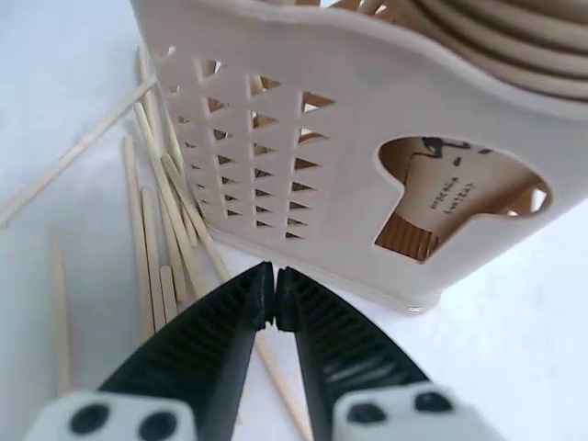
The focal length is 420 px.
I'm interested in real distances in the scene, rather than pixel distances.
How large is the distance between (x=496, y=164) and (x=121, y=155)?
0.221 m

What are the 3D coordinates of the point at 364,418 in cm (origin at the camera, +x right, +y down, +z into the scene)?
(1.4, 3.7, 7.6)

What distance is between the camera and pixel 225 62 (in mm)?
116

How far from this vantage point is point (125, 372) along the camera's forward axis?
3.41 inches

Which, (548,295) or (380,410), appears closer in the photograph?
(380,410)

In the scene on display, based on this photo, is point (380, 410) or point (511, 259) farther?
point (511, 259)

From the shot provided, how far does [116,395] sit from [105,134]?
231 millimetres

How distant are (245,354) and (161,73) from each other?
0.088m

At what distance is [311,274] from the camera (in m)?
0.228

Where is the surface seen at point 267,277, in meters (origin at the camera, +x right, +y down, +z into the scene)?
(-0.007, 0.020, 0.131)

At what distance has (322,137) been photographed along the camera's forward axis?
13.2 centimetres

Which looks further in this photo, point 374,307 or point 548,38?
point 374,307

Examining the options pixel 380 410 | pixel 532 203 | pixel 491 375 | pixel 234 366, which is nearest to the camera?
pixel 380 410

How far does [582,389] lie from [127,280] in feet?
0.792

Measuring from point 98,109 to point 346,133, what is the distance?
223 mm

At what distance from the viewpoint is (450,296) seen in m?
0.229

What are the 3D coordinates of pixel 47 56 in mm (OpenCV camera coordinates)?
(-179, -118, 311)

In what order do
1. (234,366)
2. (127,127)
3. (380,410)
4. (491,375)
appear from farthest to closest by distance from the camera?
1. (127,127)
2. (491,375)
3. (234,366)
4. (380,410)

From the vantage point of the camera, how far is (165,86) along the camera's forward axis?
0.443ft

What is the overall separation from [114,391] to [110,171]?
0.205 metres

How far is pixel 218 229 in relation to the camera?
0.757ft

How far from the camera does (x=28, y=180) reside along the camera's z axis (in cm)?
25.5

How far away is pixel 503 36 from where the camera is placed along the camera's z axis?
0.311 ft
